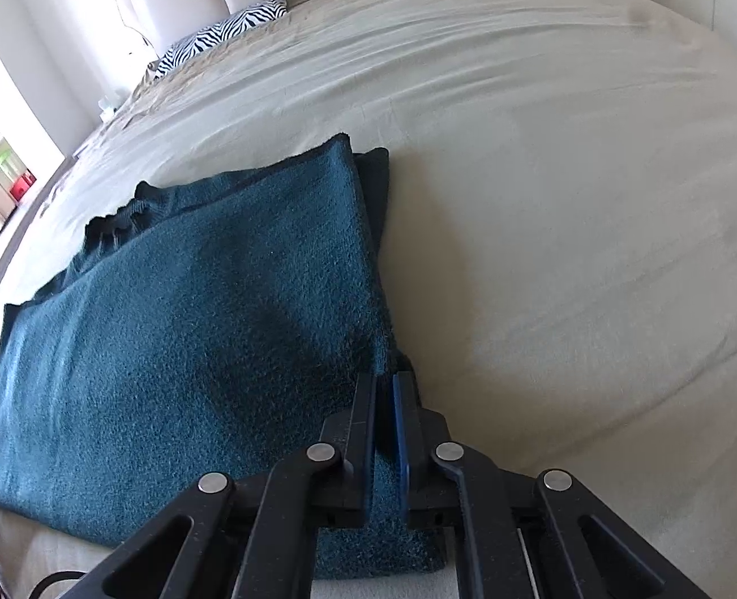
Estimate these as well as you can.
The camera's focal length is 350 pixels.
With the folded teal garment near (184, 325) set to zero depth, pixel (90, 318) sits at 4.0cm.
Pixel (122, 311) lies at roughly 20.7cm from the camera.
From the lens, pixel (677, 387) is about 10.5cm away.
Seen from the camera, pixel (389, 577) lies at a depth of 10.5cm.
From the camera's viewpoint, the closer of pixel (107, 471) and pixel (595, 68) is pixel (107, 471).
